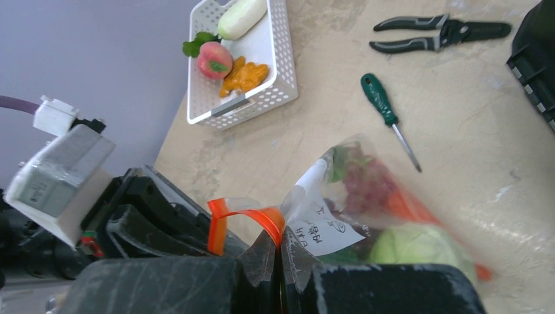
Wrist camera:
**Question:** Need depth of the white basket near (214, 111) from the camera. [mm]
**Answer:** around 501 mm

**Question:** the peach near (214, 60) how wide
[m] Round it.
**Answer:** around 0.07 m

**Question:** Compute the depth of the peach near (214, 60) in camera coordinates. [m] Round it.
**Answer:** around 0.55 m

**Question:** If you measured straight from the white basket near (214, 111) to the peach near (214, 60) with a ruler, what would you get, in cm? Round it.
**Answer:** around 12 cm

